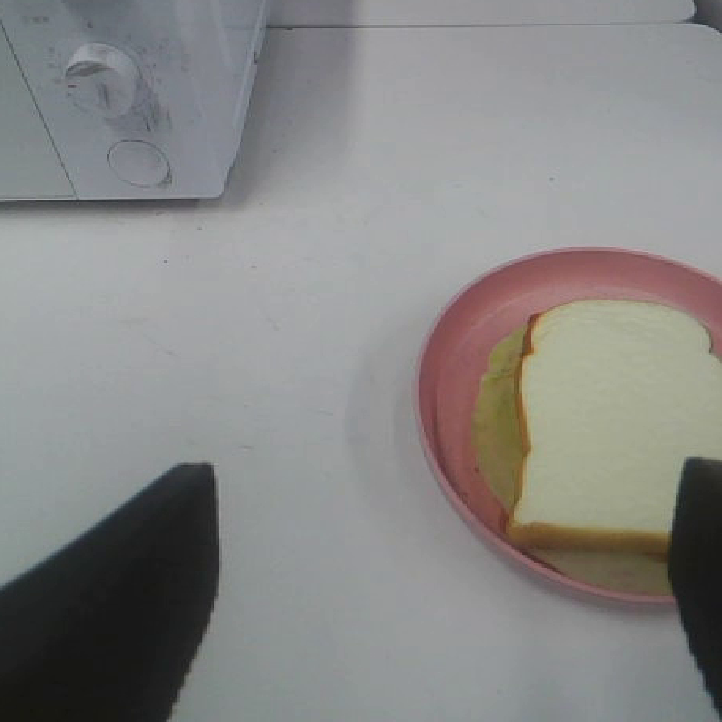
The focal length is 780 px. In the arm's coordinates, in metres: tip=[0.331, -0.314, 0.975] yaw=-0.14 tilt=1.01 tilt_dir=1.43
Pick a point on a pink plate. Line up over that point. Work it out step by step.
Pink plate: pixel (462, 361)
Going straight down, the gripper lands: below the image
Offset right in the image ≈ 0.018 m
Offset up in the image ≈ 0.191 m
Image right, in the arm's axes = (cos(yaw), sin(yaw)) = (cos(-0.14), sin(-0.14)) = (0.990, -0.140)
Image up, in the arm's axes = (-sin(yaw), cos(yaw)) = (0.140, 0.990)
Move = offset right × image right + offset up × image up = 0.018 × (0.990, -0.140) + 0.191 × (0.140, 0.990) = (0.045, 0.187) m
Goal = tip + move = (0.331, -0.314) + (0.045, 0.187) = (0.376, -0.127) m
Length of the move = √(0.045² + 0.187²) = 0.192 m
Lined up before the move (within 0.02 m)? 0.192 ≥ 0.02, so no
